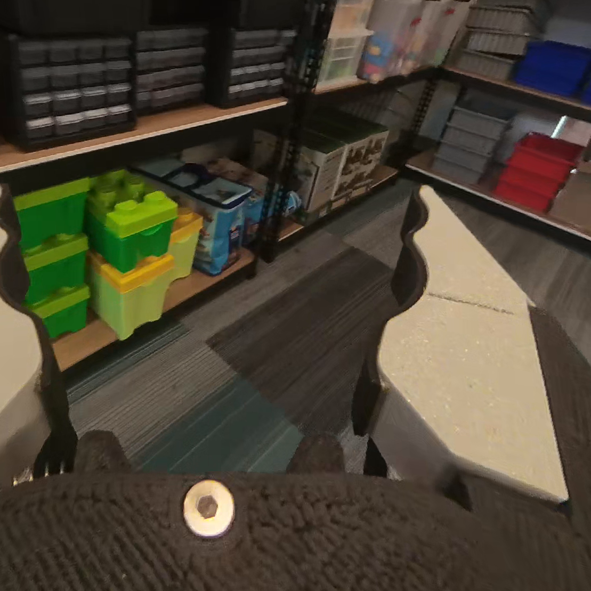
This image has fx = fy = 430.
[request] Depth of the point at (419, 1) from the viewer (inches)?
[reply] 57.5 in
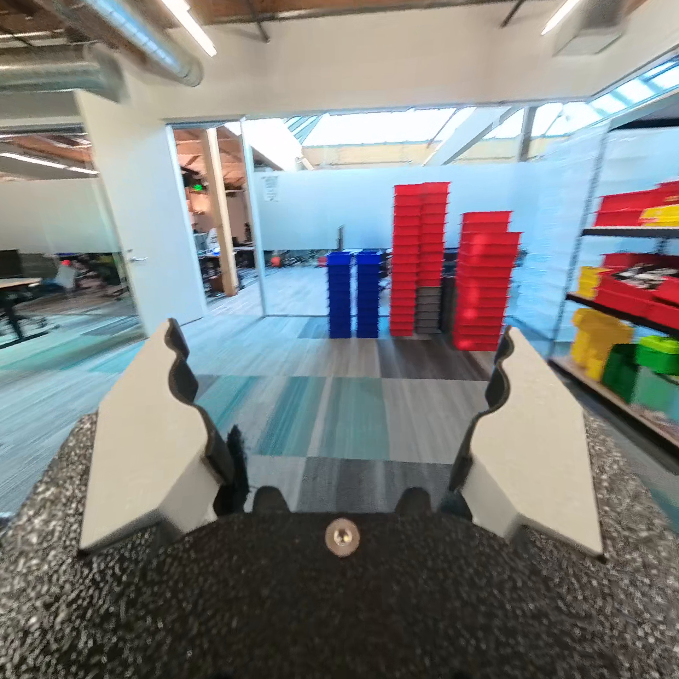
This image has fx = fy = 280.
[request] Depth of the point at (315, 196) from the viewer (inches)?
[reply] 140.0 in
